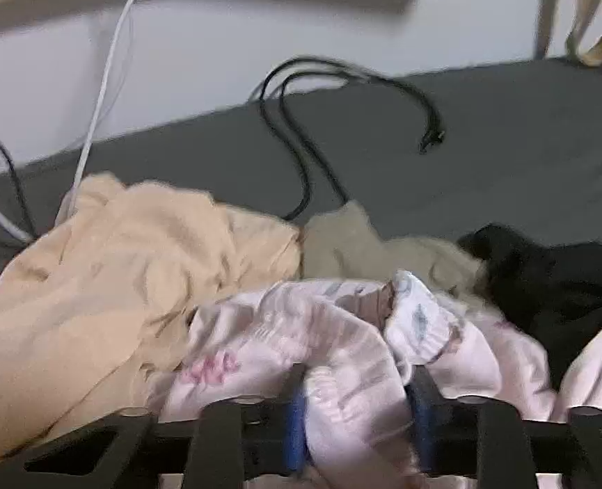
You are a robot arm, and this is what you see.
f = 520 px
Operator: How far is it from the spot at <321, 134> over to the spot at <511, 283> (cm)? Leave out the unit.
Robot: 20.2
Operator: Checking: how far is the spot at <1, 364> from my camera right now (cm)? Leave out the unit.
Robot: 19.4
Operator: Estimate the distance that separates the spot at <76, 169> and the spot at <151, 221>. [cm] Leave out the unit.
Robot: 13.5
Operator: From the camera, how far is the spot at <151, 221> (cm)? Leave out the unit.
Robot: 26.5
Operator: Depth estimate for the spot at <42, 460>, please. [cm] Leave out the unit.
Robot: 7.6
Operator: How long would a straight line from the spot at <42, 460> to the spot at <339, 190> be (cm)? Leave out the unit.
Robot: 30.2
